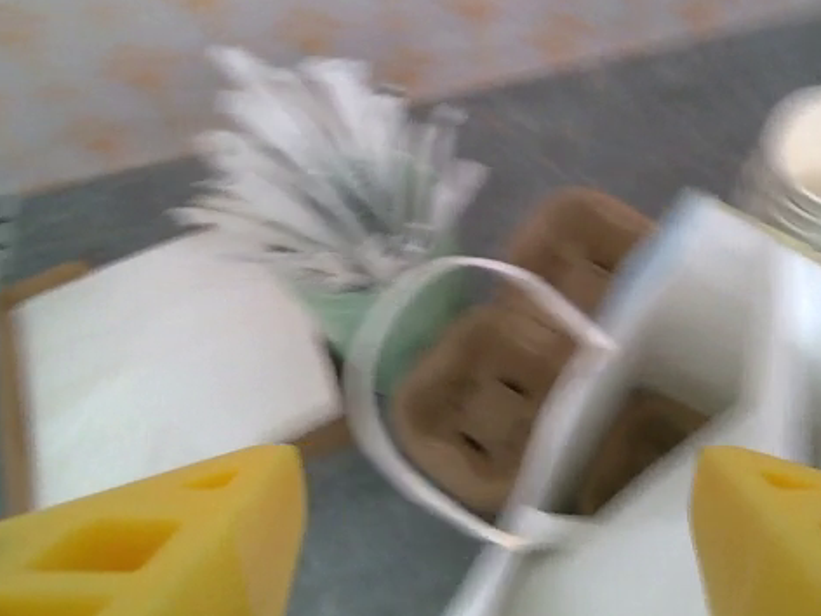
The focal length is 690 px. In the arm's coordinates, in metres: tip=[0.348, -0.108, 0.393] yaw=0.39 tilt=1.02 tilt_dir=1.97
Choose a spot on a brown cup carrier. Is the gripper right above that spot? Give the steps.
Brown cup carrier: at (467, 406)
Spot straight below the gripper: (510, 579)
Error right in the image ~ -0.029 m
Error up in the image ~ 0.121 m
Image right, in the arm's axes = (cos(yaw), sin(yaw)) = (cos(0.39), sin(0.39)) = (0.925, 0.380)
Image up, in the arm's axes = (-sin(yaw), cos(yaw)) = (-0.380, 0.925)
Move = error right * image right + error up * image up = -0.029 * (0.925, 0.380) + 0.121 * (-0.380, 0.925) = (-0.073, 0.101) m
New position = tip + move = (0.348, -0.108) + (-0.073, 0.101) = (0.275, -0.007) m
Length of the move = sqrt((-0.073)**2 + 0.101**2) = 0.125 m
Lined up (within 0.02 m)? 0.125 >= 0.02, so no
